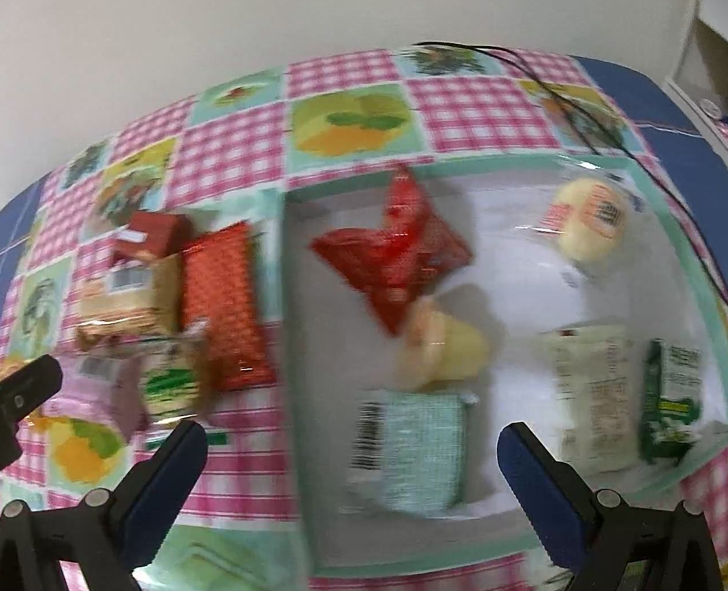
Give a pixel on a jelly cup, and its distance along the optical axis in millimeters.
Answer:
[443,349], 160 millimeters

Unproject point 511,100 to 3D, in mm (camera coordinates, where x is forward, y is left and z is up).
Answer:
(290, -149, 197)

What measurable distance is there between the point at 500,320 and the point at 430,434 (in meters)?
0.09

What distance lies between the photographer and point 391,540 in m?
0.15

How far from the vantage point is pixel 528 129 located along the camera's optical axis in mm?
270

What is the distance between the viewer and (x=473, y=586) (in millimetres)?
133

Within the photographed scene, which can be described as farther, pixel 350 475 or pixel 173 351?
pixel 173 351

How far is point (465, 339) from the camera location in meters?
0.17

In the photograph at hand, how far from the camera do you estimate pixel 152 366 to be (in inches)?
7.37

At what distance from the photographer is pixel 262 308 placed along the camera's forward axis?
22.4 centimetres

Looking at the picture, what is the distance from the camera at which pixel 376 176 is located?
22.8cm

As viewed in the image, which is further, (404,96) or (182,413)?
(404,96)

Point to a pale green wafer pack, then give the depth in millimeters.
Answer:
[414,446], 151 millimeters

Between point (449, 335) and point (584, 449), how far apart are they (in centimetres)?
10.1

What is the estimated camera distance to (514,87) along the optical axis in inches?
11.88

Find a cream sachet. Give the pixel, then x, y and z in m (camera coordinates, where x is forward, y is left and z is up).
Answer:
[594, 398], at (0.154, -0.126, -0.053)

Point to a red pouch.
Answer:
[395,261]

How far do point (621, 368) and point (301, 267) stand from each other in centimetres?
21.0

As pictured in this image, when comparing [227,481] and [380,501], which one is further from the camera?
[227,481]

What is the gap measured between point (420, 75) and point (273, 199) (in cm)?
21.4

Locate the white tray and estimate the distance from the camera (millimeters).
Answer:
[514, 270], 213 millimeters

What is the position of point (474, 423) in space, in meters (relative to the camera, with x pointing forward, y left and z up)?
(0.176, -0.061, -0.069)

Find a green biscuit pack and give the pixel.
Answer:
[671, 398]
